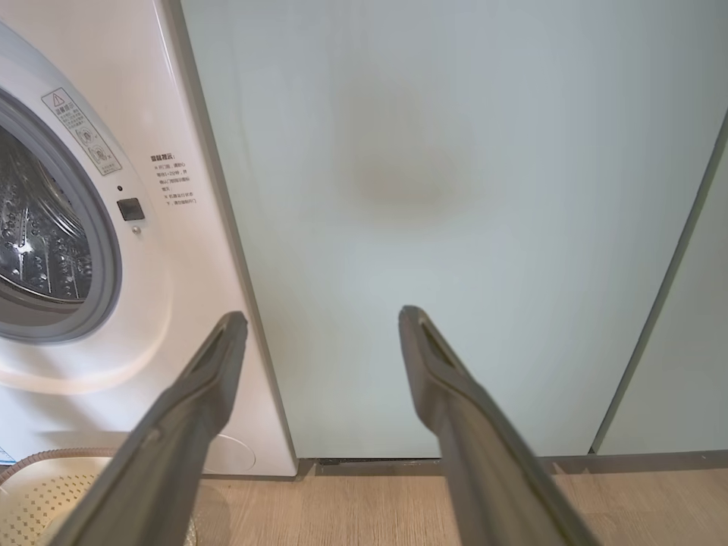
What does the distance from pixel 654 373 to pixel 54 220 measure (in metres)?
0.729

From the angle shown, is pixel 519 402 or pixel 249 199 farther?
pixel 519 402

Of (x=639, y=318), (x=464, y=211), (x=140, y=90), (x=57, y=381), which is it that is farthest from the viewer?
(x=57, y=381)

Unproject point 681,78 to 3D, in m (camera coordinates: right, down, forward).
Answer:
(0.247, -0.152, 0.303)

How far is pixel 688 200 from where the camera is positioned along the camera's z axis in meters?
0.356

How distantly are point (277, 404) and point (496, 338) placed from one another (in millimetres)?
289

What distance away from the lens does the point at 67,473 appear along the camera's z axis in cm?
50.5

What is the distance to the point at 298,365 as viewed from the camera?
0.451 meters

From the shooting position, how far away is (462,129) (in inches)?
12.46

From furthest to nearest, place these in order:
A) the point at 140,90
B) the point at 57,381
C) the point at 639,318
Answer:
the point at 57,381, the point at 639,318, the point at 140,90

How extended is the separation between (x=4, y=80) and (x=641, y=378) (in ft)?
2.421

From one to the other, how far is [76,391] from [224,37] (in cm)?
50.8

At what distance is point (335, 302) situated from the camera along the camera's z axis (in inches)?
15.89

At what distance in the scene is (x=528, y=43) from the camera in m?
0.287

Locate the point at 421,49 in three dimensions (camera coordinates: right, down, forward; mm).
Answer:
(43, -168, 285)

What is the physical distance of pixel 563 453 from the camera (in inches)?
21.76

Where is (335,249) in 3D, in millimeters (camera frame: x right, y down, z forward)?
(-28, -23, 369)

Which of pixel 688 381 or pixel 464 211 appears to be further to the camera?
pixel 688 381

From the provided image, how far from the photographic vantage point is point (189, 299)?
0.395 metres

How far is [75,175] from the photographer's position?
0.331m

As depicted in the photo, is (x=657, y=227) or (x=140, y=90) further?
(x=657, y=227)

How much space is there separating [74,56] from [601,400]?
0.664 m

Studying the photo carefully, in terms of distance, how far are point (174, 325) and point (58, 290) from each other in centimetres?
19.0
